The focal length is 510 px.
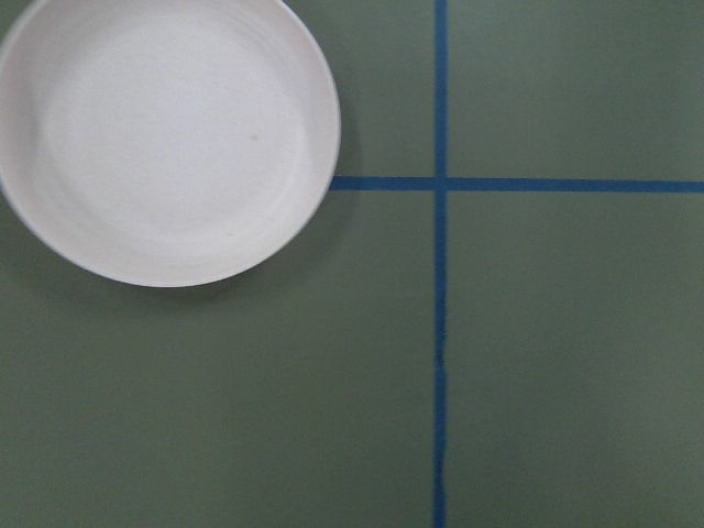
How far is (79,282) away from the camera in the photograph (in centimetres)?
32.3

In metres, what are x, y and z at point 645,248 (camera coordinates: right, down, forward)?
(0.249, -0.015, 0.433)

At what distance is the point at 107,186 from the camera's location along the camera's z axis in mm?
321

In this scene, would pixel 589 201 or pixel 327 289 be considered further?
pixel 589 201

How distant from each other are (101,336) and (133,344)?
20 mm

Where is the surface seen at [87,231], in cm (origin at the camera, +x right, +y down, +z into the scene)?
(-16.1, -2.1, 31.0)

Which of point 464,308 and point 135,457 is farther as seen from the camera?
point 464,308

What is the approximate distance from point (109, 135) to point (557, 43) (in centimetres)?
34.5

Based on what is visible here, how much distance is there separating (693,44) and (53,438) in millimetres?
589

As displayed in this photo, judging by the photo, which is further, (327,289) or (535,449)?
(535,449)

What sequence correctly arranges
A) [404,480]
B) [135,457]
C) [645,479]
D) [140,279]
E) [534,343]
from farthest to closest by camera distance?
[645,479] → [534,343] → [404,480] → [135,457] → [140,279]

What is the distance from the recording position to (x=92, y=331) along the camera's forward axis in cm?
32.5

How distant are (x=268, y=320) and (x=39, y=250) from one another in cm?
15.0

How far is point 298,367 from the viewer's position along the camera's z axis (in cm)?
35.7

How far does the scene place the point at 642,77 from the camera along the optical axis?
43.2cm

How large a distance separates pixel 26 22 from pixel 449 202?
29.6cm

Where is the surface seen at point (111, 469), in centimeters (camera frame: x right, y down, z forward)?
(-15.4, 13.0, 32.7)

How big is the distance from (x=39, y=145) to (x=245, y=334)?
17.2 cm

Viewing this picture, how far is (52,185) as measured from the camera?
30.7 centimetres

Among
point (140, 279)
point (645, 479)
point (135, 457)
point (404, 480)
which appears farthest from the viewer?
point (645, 479)

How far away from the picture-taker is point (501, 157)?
0.40m

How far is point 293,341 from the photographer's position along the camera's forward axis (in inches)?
14.02

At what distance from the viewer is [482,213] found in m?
0.40
